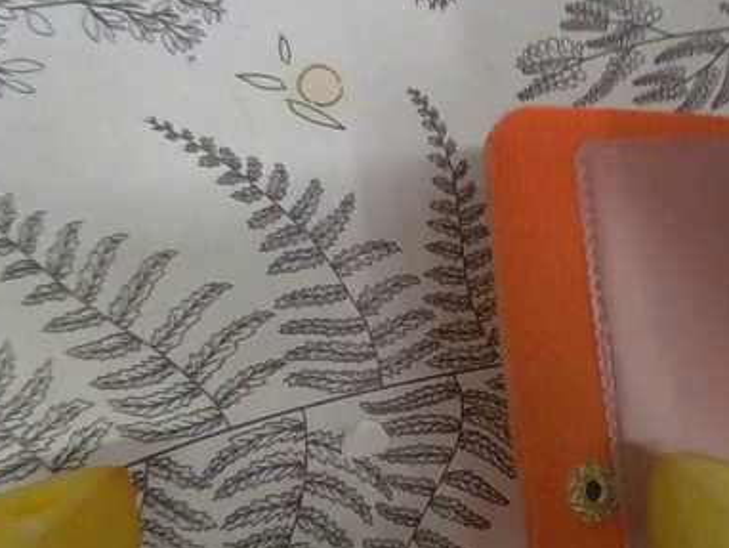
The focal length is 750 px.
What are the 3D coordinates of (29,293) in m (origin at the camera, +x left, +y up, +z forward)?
(0.051, -0.003, 0.113)

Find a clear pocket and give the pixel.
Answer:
[716, 279]

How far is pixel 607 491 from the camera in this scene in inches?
4.01

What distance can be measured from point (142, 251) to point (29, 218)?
0.02 m

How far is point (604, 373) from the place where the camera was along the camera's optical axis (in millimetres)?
103

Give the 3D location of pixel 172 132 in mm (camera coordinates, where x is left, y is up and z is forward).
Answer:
(31, 23, 119)

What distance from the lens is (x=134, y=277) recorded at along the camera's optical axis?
0.12m

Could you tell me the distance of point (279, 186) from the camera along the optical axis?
12.1 centimetres

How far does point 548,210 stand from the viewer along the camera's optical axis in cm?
10.4

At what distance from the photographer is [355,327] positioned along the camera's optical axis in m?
0.12

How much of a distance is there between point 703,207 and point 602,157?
1.8cm

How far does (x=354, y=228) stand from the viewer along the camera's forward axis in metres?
0.12

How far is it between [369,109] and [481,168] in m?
0.02

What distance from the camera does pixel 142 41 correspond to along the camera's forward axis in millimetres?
119

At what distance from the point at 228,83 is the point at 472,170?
0.04 meters
